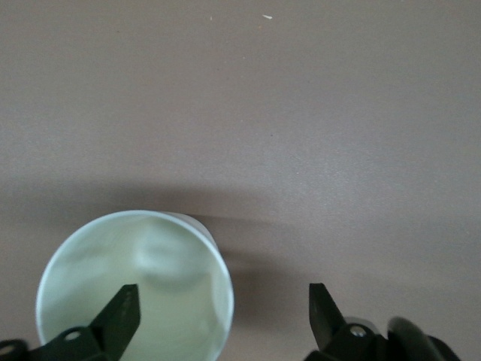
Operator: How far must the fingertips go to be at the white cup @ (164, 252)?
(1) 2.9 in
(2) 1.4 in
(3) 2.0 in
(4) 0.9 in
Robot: 3
